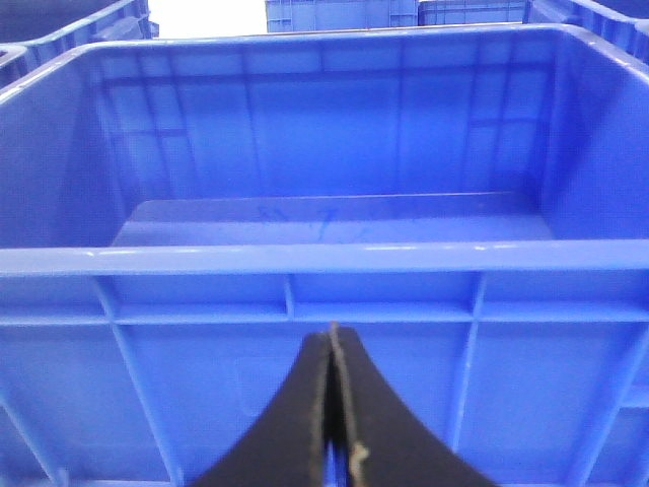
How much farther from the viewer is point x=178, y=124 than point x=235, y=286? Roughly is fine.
293 mm
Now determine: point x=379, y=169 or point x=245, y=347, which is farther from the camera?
point x=379, y=169
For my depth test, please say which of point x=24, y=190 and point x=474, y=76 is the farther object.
point x=474, y=76
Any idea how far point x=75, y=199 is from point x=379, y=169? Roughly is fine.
274 mm
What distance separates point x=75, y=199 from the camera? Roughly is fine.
410 mm
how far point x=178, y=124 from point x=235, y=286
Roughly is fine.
334 mm
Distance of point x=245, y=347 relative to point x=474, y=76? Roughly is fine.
341 mm
